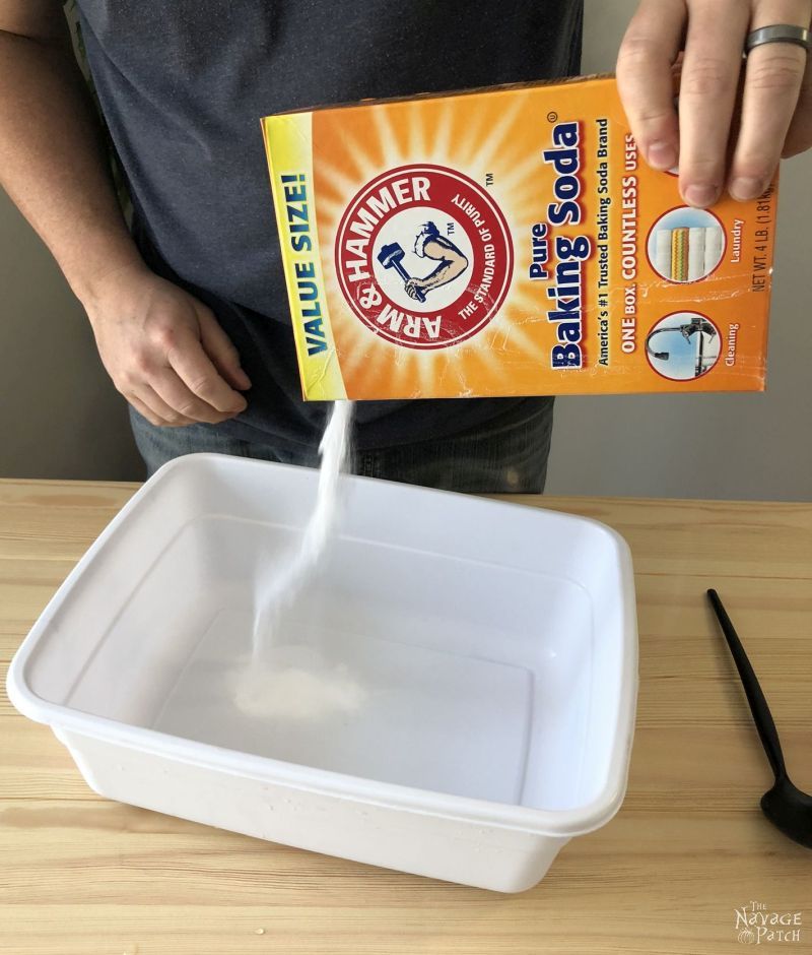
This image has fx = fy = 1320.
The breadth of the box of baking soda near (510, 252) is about 0.14 m.
